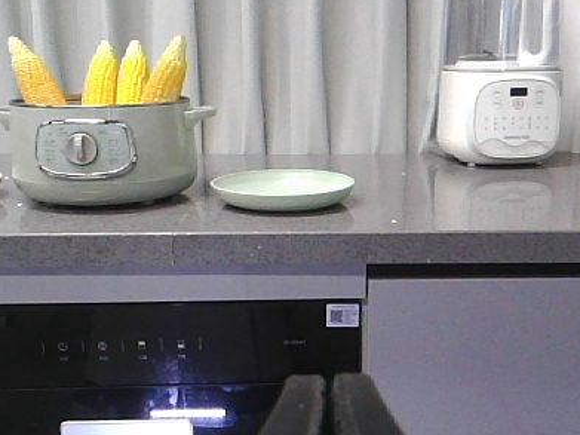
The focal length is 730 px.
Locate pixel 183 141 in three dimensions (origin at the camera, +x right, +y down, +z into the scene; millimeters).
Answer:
(-143, -102, 1007)

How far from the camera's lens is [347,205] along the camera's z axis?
3.272ft

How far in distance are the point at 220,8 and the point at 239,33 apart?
6.0cm

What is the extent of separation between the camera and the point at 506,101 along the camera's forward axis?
4.031ft

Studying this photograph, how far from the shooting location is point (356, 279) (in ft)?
2.876

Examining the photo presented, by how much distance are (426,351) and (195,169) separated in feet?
1.350

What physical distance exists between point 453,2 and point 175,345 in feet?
2.764

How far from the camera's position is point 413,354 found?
0.893m

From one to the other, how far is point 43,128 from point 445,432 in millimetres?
629

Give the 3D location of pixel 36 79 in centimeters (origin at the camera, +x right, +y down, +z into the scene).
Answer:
(-33.9, -18.5, 102.3)

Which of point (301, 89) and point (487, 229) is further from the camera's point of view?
point (301, 89)

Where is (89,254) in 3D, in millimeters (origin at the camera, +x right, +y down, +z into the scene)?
(-230, 43, 864)

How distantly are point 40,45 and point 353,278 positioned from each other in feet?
2.840

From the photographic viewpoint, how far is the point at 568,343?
2.894 ft

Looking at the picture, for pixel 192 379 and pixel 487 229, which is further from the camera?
pixel 192 379

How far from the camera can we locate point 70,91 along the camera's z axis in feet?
4.835

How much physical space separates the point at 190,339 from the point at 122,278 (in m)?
0.110

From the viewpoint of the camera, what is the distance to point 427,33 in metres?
1.420

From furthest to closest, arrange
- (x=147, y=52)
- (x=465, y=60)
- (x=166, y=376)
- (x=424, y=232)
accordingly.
(x=147, y=52) > (x=465, y=60) > (x=166, y=376) > (x=424, y=232)

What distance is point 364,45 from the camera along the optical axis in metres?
1.433

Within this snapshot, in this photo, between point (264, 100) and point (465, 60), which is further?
point (264, 100)

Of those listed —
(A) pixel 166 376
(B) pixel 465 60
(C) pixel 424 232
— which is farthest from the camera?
(B) pixel 465 60

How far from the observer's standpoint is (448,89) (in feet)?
4.296
